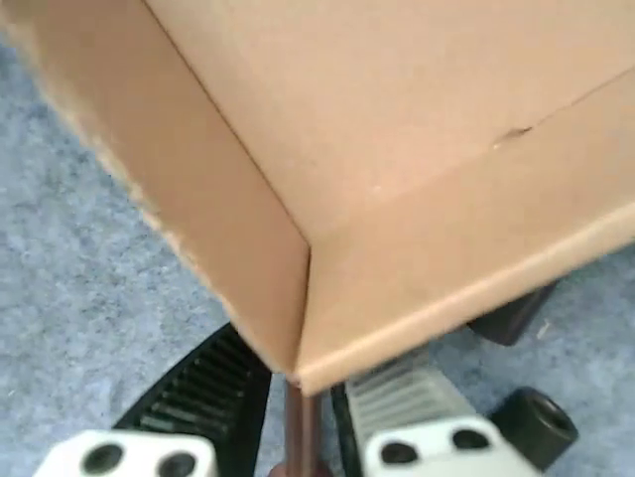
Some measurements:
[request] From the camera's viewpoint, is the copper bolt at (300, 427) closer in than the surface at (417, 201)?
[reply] no
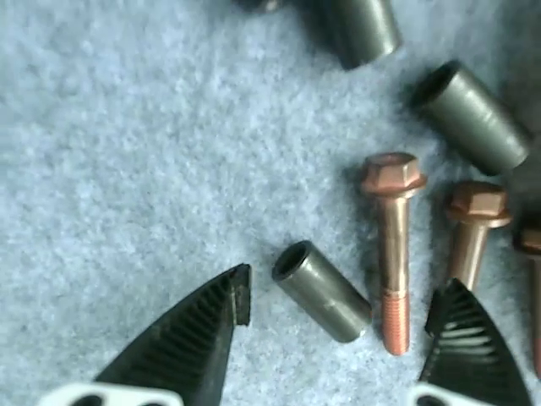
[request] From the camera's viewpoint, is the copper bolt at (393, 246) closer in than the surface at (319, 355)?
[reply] yes
